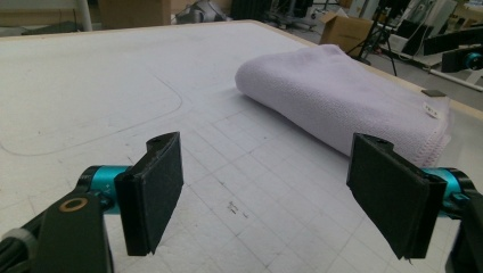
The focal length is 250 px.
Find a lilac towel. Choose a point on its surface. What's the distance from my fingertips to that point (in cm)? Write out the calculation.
Where the fingertips would meet: pixel (262, 152), depth ~ 11.4 cm
Lilac towel: pixel (340, 100), depth ~ 21.1 cm
Forward = object depth - fingertip depth = 21.1 - 11.4 = 9.7 cm
Right of the fingertips ~ 7.4 cm
Down from the fingertips ~ -3.8 cm
Total distance = sqrt(forward**2 + right**2 + down**2) = sqrt(9.7**2 + 7.4**2 + (-3.8)**2) = 12.8 cm
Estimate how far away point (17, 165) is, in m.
0.16
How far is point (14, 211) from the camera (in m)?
0.14
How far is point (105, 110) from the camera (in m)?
0.22
